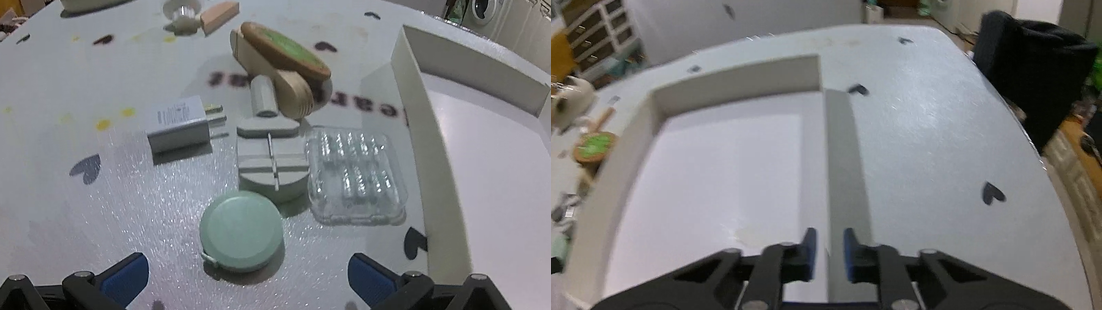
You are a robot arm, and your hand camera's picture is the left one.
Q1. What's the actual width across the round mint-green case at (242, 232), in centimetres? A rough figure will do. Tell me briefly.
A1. Something like 5 cm.

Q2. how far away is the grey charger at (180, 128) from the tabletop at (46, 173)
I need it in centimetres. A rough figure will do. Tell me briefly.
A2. roughly 13 cm

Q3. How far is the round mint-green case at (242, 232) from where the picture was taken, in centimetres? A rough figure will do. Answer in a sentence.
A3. I'd say 18 cm.

